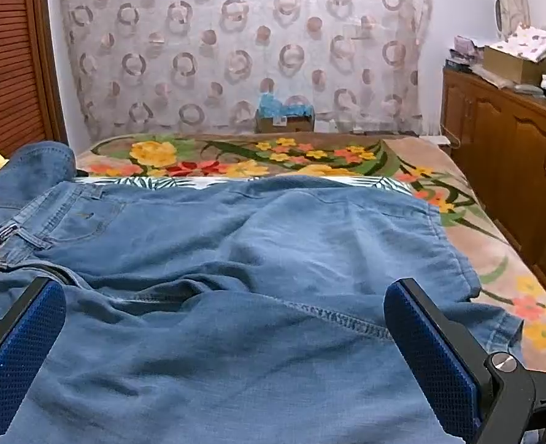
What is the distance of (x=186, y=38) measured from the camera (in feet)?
6.159

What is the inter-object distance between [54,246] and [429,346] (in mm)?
407

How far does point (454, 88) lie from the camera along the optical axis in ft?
6.228

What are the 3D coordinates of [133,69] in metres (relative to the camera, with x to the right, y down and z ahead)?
(-0.802, -0.881, 1.940)

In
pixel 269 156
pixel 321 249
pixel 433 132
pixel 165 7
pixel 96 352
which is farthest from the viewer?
pixel 433 132

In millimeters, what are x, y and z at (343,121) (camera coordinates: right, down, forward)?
(419, -577, 2111)

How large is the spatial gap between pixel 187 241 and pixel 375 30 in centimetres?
195.5

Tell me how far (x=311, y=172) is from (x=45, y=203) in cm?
89.2

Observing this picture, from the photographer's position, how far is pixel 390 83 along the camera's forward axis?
78.70 inches

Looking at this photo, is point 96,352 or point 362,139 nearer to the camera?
point 96,352

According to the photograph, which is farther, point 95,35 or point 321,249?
point 95,35

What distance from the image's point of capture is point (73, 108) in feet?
6.625

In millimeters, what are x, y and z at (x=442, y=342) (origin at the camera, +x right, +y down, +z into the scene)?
(42, 30, 82)

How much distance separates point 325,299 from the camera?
27.1cm

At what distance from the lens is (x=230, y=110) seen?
2.087 m

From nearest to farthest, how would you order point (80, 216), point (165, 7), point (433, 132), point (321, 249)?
point (321, 249) < point (80, 216) < point (165, 7) < point (433, 132)

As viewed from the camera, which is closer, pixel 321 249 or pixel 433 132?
pixel 321 249

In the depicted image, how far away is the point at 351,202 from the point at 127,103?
6.511ft

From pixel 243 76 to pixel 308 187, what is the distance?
1726 mm

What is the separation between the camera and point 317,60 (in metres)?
1.965

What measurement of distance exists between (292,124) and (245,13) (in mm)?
682

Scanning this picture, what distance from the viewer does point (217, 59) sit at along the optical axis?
1.946 m

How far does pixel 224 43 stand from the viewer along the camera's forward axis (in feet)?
6.243
